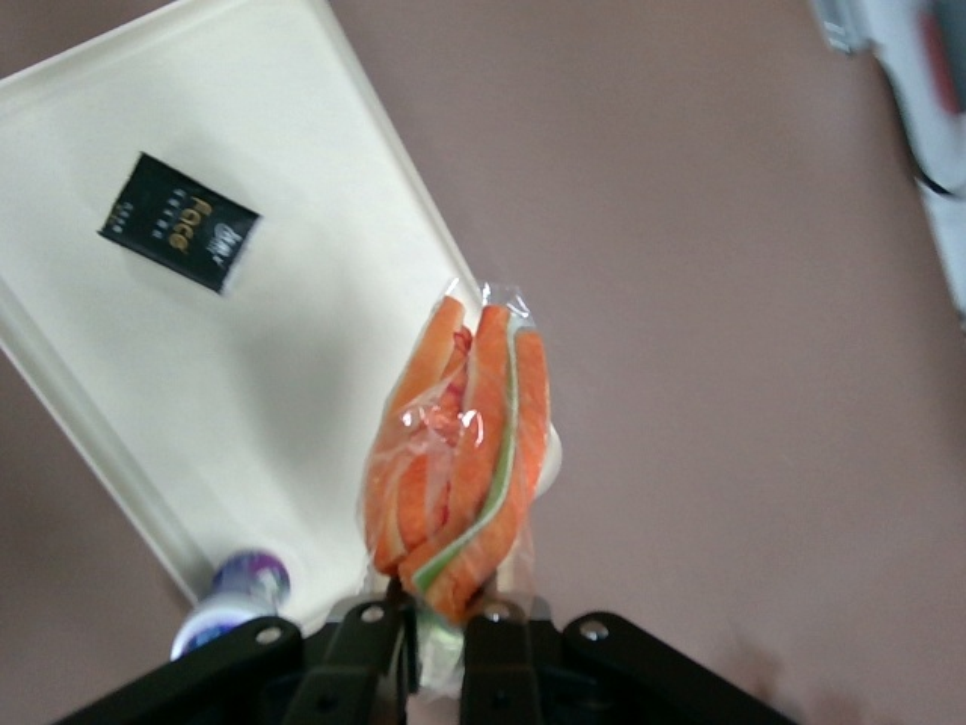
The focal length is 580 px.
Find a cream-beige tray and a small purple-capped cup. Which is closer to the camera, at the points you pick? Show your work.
Cream-beige tray: pixel (228, 379), depth ≈ 37.9 cm
Small purple-capped cup: pixel (228, 597), depth ≈ 33.4 cm
Compare the depths: 33.4 < 37.9
Closer: small purple-capped cup
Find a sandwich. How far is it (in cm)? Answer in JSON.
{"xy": [461, 461], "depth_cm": 14.9}
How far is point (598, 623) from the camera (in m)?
0.10
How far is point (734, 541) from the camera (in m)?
0.48
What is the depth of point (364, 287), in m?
0.39
